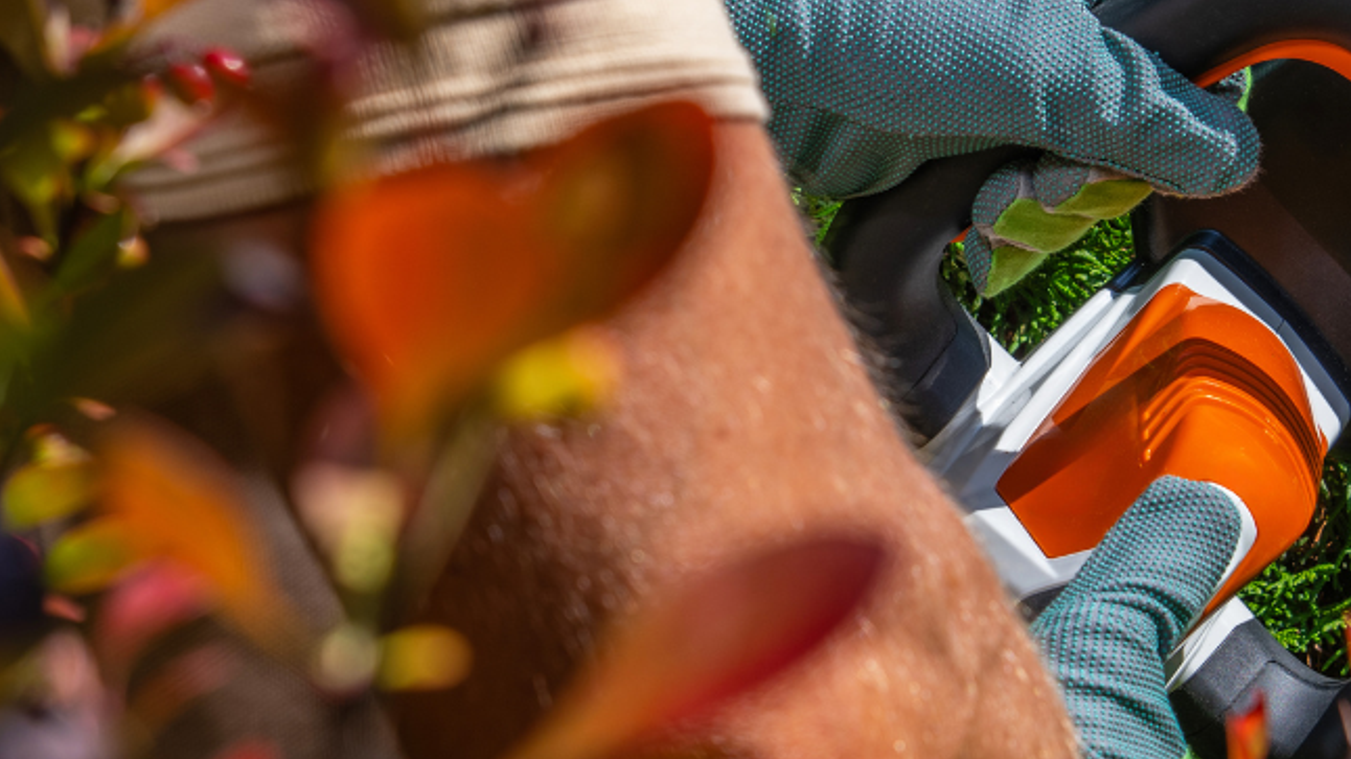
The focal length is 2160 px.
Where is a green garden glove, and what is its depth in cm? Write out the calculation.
Location: (983, 78)
Endpoints: (728, 7), (1255, 153)
Span in the image = sqrt((1255 - 728)**2 + (153 - 7)**2) = 547 px
Physical span ~ 16.0 cm
Depth = focal length * physical span / span in the image = 2160 * 16.0 / 547 = 63.2 cm
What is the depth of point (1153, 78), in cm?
62.4
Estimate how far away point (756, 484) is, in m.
0.368
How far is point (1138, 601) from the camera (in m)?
0.669
